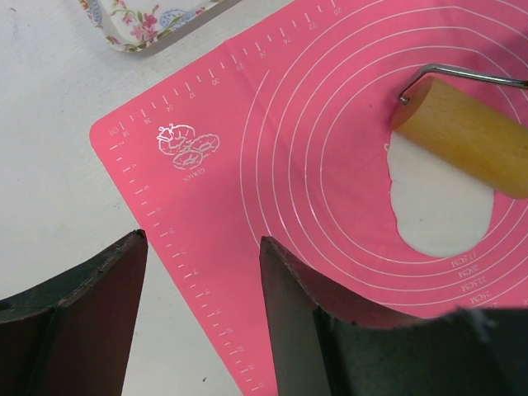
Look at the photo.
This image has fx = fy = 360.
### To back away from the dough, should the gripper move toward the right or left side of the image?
left

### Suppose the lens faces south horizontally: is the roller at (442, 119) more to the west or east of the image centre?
west

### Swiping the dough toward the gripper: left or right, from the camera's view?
left

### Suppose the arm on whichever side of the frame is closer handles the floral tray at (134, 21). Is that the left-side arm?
yes

